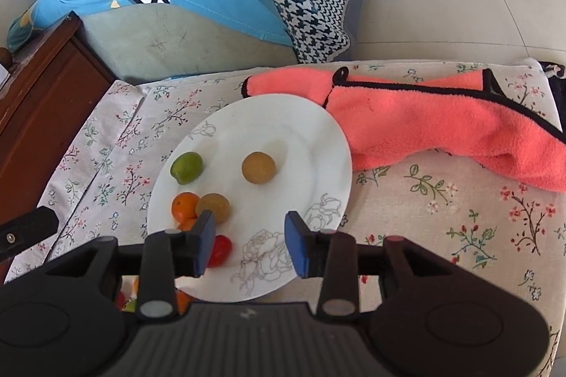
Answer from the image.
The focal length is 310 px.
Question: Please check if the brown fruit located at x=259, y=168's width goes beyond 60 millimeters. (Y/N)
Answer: N

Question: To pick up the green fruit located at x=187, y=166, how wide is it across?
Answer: 34 millimeters

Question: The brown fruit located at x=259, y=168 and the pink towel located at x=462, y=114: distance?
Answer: 173 millimeters

